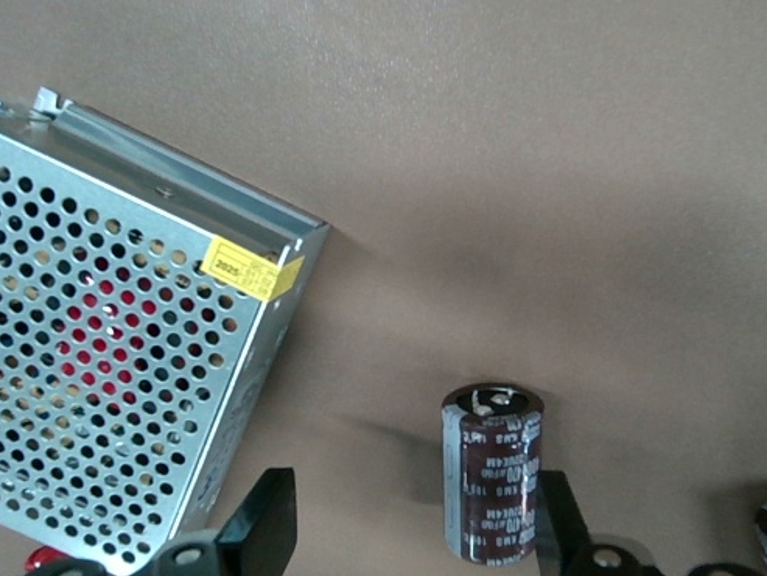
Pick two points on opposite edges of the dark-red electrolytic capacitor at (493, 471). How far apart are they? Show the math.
Physical size: about 5.3 cm
Endpoints: (493, 383), (493, 565)
Apparent size = 565 - 383 = 182 px
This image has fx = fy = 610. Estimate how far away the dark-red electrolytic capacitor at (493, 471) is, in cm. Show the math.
Depth = focal length * physical size / apparent size = 610 * 5.3 / 182 = 17.8 cm
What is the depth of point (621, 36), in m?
0.167
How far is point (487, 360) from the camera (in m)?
0.191
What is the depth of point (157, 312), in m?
0.155
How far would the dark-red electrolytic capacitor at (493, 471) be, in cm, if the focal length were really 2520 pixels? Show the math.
Depth = focal length * physical size / apparent size = 2520 * 5.3 / 182 = 73.4 cm
